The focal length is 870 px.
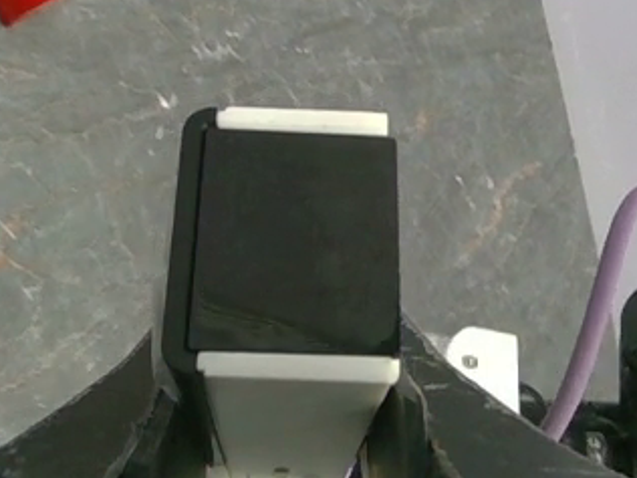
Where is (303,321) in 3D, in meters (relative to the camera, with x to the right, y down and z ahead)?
(-0.002, 0.008, 0.085)

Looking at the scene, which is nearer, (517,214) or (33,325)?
(33,325)

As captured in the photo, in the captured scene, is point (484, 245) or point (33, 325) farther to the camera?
point (484, 245)

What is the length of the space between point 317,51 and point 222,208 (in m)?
0.484

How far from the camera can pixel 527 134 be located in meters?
0.771

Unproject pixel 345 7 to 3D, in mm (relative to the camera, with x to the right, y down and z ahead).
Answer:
(18, -160, 590)

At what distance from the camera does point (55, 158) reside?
39.0 centimetres

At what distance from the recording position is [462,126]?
0.683 metres

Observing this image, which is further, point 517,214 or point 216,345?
point 517,214

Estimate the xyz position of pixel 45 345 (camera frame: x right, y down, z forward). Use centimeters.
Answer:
(-11.7, 4.5, 37.1)

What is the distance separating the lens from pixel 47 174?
1.262 feet

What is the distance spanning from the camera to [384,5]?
627 mm

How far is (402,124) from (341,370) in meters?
0.544

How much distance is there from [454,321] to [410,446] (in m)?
0.547

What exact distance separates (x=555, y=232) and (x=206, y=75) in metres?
0.417

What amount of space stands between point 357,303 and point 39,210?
1.052 ft

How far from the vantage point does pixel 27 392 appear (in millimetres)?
361

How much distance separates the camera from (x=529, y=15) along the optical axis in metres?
0.826

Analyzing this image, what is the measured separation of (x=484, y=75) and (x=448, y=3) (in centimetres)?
6.9

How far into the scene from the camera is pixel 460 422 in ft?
0.295

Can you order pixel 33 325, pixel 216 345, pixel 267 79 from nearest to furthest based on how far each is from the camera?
pixel 216 345 → pixel 33 325 → pixel 267 79

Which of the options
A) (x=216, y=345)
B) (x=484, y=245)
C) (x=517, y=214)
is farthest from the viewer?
(x=517, y=214)

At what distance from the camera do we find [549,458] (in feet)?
0.262
